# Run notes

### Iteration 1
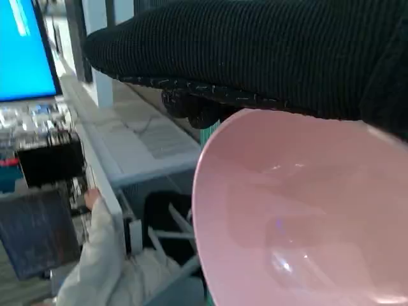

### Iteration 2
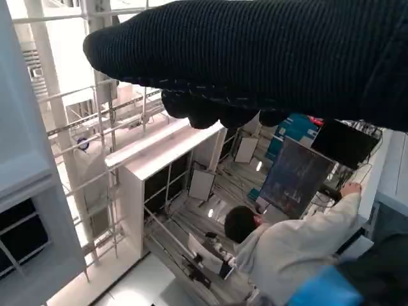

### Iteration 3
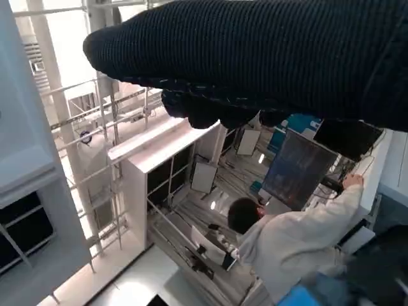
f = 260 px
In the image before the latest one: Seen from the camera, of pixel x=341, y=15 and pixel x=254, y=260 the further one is pixel x=254, y=260.
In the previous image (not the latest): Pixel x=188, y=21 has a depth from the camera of 7 cm.
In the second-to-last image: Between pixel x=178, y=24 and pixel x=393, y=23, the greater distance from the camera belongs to pixel x=178, y=24.
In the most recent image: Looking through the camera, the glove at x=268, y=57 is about 6 cm away.
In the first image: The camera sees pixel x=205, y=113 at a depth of 11 cm.
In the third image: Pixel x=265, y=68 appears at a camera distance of 6 cm.
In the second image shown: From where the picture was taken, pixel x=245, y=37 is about 6 cm away.
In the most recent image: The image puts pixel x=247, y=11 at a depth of 6 cm.
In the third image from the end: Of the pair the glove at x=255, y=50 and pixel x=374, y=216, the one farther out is pixel x=374, y=216.
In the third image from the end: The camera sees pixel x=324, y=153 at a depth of 13 cm.
